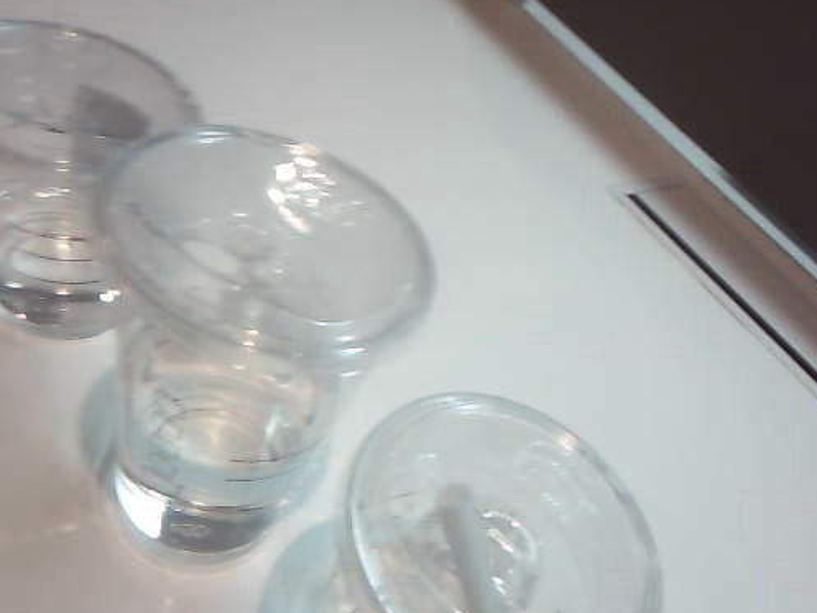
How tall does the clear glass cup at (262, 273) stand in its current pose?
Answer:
5.9 in
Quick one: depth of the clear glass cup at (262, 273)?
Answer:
7.9 in
